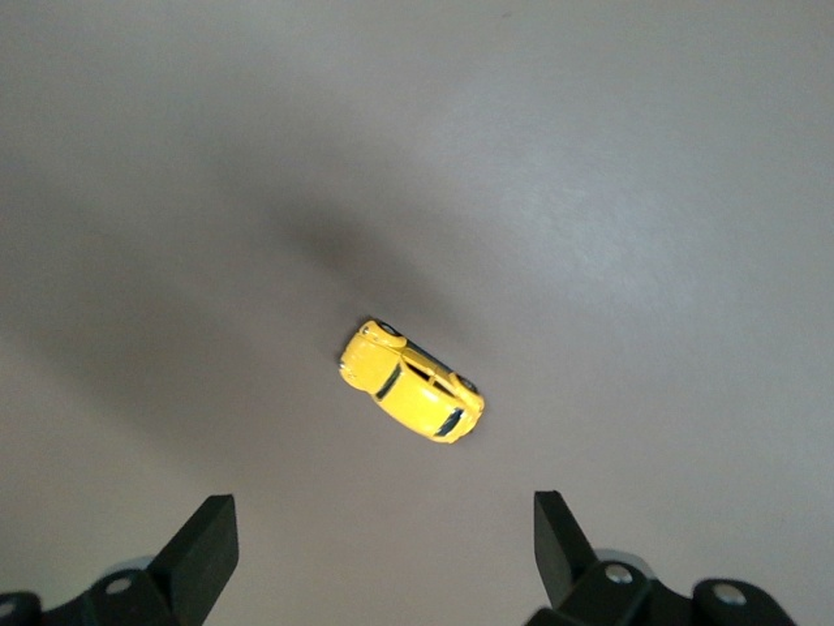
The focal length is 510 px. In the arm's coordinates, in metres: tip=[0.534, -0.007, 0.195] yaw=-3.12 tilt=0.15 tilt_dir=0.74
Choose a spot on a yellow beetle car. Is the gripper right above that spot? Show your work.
Yellow beetle car: pixel (418, 390)
Going straight down, the gripper lands at: (434, 338)
Offset right in the picture ≈ -0.008 m
Offset up in the picture ≈ -0.025 m
Picture right, in the arm's axes = (cos(yaw), sin(yaw)) = (cos(-3.12), sin(-3.12)) = (-1.000, -0.022)
Picture up, in the arm's axes = (-sin(yaw), cos(yaw)) = (0.022, -1.000)
Move = offset right × picture right + offset up × picture up = -0.008 × (-1.000, -0.022) + (-0.025) × (0.022, -1.000) = (0.007, 0.025) m
Target = tip + move = (0.534, -0.007) + (0.007, 0.025) = (0.541, 0.018) m
Distance to move = √(0.007² + 0.025²) = 0.026 m
Lined up (within 0.02 m)? 0.026 ≥ 0.02, so no
